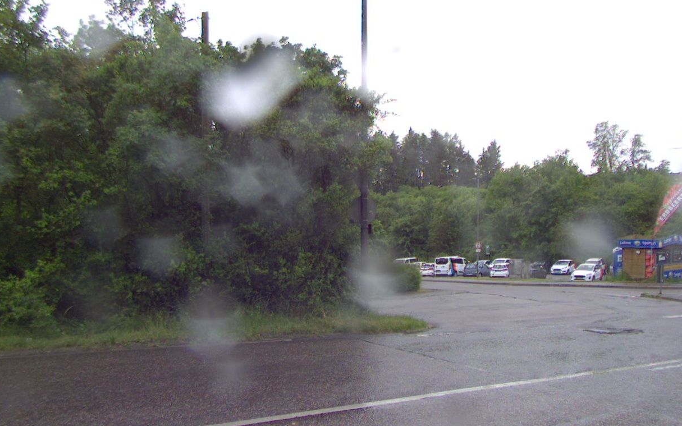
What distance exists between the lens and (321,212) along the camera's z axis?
11.8 metres

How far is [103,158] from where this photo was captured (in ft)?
30.6

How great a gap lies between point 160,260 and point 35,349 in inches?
123

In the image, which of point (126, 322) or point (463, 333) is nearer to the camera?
point (126, 322)

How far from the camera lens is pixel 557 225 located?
6179 centimetres

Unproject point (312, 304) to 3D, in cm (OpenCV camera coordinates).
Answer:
(-59, 182, 1132)

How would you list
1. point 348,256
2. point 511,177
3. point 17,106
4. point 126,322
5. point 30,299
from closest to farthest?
point 30,299 < point 126,322 < point 17,106 < point 348,256 < point 511,177

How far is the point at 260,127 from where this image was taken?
10.7 meters

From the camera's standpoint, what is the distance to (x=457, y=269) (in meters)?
54.2

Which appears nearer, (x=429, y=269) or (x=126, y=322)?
(x=126, y=322)

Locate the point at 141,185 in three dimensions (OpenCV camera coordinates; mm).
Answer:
(-4235, -559, 11628)

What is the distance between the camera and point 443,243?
2910 inches

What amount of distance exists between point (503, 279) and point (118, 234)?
33.4m

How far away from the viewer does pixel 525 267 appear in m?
45.2

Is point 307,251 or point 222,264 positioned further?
point 307,251

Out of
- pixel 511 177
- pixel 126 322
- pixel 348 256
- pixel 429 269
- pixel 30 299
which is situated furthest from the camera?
pixel 511 177

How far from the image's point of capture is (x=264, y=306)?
36.7ft

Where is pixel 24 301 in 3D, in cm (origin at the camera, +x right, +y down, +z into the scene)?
(-505, 135, 854)

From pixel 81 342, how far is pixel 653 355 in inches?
342

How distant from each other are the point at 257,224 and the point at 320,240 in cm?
153

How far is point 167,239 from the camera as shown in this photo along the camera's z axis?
433 inches

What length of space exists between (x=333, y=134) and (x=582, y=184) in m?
66.6

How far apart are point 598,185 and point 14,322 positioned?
6883 centimetres
